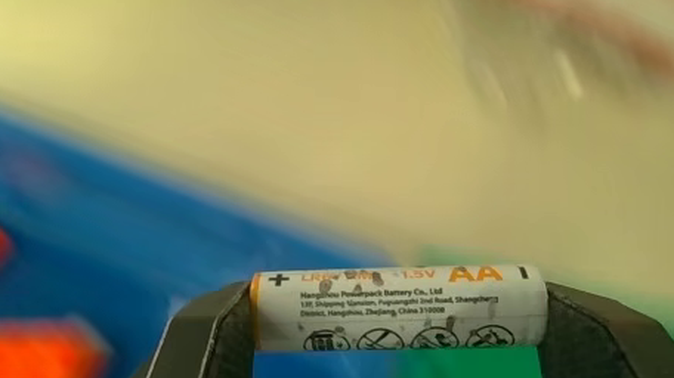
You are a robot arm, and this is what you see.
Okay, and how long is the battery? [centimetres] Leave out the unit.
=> 4.6
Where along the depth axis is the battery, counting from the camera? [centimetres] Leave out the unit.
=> 9.4
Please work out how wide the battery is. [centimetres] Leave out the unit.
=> 1.3
